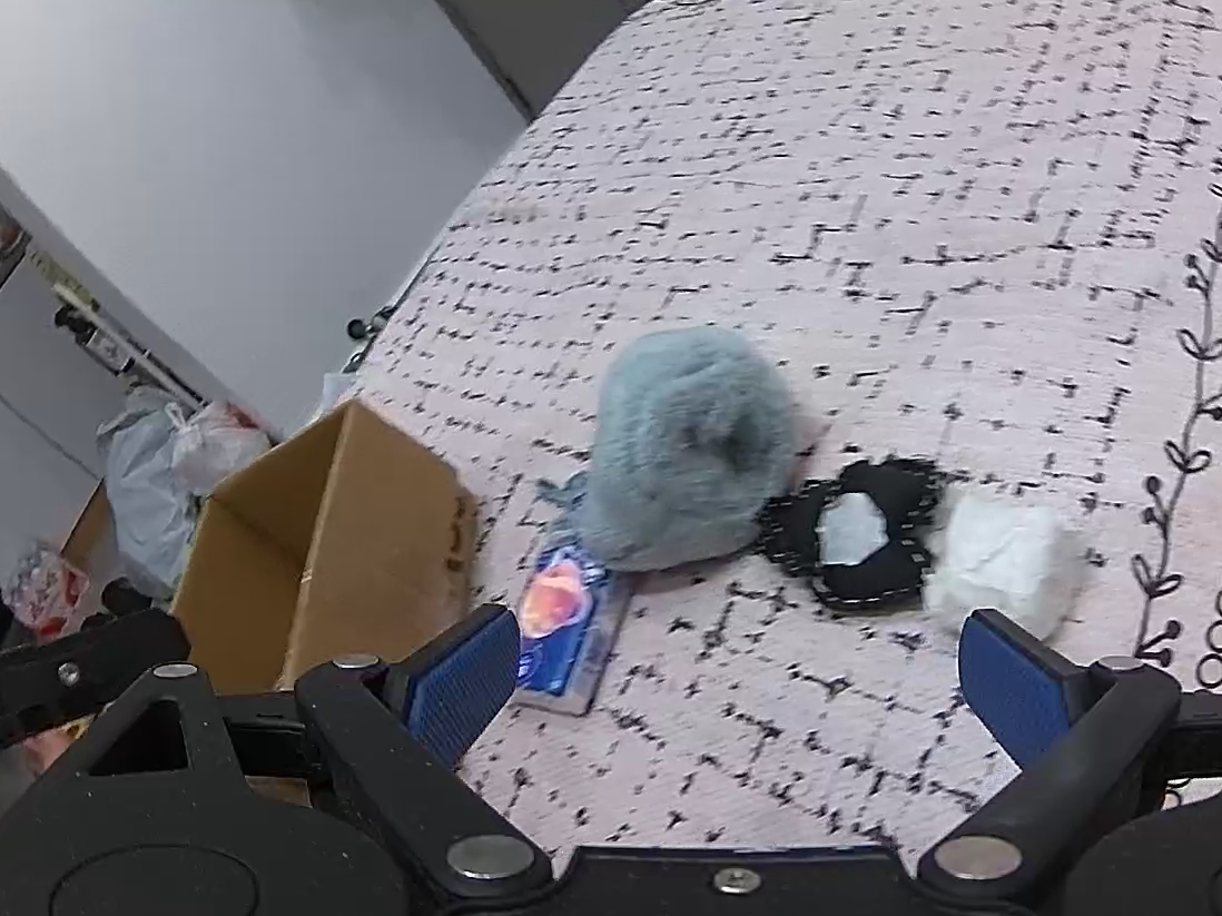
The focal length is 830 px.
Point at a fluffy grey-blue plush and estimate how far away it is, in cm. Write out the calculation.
Position in the image: (690, 454)
Endpoints: (649, 569), (730, 331)
Apparent size = √((730 - 649)² + (569 - 331)²) = 251 px
Physical size ≈ 9.5 cm
Depth = focal length · physical size / apparent size = 830 · 9.5 / 251 = 31.4 cm
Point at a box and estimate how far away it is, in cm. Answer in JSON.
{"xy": [337, 545], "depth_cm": 33.3}
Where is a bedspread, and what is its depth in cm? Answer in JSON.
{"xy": [1048, 204], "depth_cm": 34.2}
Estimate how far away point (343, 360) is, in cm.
152.5
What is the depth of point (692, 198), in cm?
50.8
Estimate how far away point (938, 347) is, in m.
0.328
